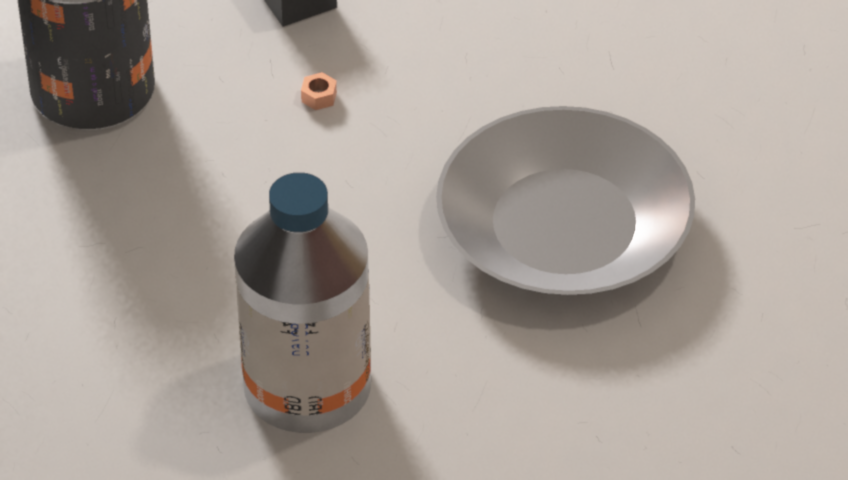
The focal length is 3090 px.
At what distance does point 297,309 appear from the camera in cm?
158.5

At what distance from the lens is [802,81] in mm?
1839

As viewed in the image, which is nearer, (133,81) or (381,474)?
(381,474)

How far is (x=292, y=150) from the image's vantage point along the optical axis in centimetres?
180.1

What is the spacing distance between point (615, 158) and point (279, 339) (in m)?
0.274

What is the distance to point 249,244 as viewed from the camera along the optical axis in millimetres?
1594

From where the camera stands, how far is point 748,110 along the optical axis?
182.2 centimetres

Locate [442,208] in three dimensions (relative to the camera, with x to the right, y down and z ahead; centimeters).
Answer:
(1.0, -1.8, 173.8)

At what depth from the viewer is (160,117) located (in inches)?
71.65

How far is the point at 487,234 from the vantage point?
1.747m

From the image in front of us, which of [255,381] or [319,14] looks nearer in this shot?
[255,381]

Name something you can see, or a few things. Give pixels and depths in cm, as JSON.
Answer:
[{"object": "plate", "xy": [565, 200], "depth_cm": 176.8}]

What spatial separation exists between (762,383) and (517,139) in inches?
8.46

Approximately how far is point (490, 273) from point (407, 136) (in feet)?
0.455

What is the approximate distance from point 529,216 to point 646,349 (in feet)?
0.375

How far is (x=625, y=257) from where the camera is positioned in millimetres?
1735

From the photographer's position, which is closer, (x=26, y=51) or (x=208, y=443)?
(x=208, y=443)

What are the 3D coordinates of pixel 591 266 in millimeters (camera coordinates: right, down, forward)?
(94, 15, 1734)
